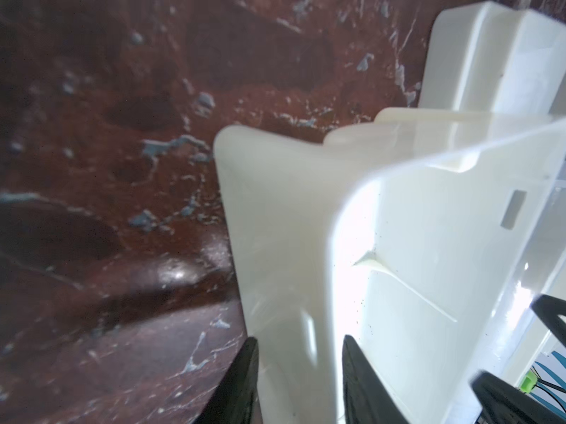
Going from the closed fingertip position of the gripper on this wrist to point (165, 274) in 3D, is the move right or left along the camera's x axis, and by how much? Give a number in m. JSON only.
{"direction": "left", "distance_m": 0.049}

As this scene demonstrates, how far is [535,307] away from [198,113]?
0.853 feet

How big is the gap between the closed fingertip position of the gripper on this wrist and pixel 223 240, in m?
0.050

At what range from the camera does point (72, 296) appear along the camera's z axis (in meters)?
0.078

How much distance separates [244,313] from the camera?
11.3cm

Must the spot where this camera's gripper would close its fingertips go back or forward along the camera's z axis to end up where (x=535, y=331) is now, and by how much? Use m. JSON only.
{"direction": "forward", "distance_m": 0.126}

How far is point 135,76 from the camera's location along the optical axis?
66 millimetres

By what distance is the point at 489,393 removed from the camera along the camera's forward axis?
0.117 metres

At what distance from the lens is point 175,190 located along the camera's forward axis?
0.081 m

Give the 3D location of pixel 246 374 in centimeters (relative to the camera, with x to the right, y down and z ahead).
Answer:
(-1.1, 4.7, 7.5)

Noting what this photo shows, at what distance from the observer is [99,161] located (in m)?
0.069

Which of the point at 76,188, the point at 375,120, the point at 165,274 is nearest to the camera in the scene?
the point at 76,188

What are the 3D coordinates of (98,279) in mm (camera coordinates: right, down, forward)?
(-58, 20, 80)

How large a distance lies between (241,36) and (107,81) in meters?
0.039

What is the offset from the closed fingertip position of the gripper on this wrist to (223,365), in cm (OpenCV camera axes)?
(-3.6, 2.1, 2.5)

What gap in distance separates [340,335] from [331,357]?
0.301ft

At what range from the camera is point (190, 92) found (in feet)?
0.239

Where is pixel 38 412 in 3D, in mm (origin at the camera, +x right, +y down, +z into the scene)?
(-82, 63, 86)

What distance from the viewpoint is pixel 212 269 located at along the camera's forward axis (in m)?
0.098

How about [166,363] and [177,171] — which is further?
[166,363]

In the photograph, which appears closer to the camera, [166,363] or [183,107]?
[183,107]

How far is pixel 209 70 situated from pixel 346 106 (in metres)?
0.057

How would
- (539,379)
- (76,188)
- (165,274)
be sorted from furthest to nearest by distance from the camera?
1. (539,379)
2. (165,274)
3. (76,188)

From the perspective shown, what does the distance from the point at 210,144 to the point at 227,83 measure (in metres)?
0.019

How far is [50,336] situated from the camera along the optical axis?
7.9 centimetres

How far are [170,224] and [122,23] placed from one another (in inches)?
2.08

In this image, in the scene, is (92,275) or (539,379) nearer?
(92,275)
